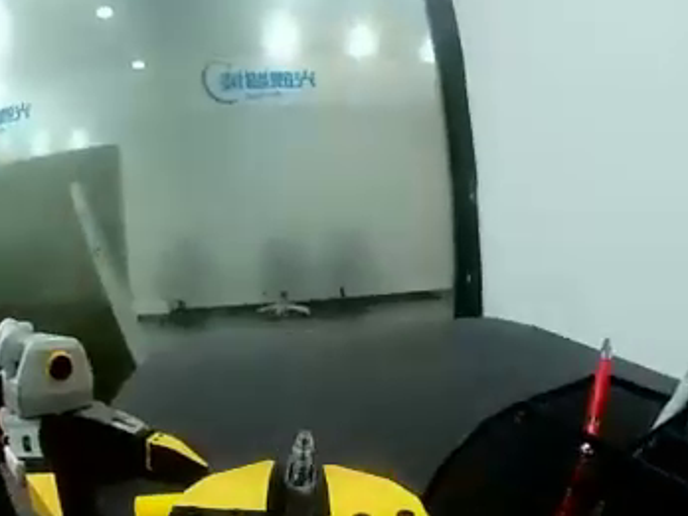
### Distance of the surface at x=259, y=430 relative to the surface at x=392, y=495? Measure in meters. No need to be exact.
0.35 meters.

### What's the distance to the surface at x=218, y=400 from the camera position? Measure in meters. No need to be exact.
0.47 meters.

### I need to know: is the surface at x=607, y=374 nearer the camera than the surface at x=611, y=285 is?
Yes.

### How do the surface at x=259, y=430 and the surface at x=609, y=424 compare, which is closer to the camera?
The surface at x=609, y=424.

### The surface at x=609, y=424 from the surface at x=607, y=374, distance? Measure in meters. No need to be exact.
0.04 meters.

### Depth-wise, the surface at x=392, y=495 or the surface at x=576, y=352: which comes first?
The surface at x=392, y=495.

### Based on this photo, what's the distance between the surface at x=218, y=400 and the surface at x=576, y=352? Measure in meters. No need to be exact.
0.52 meters.

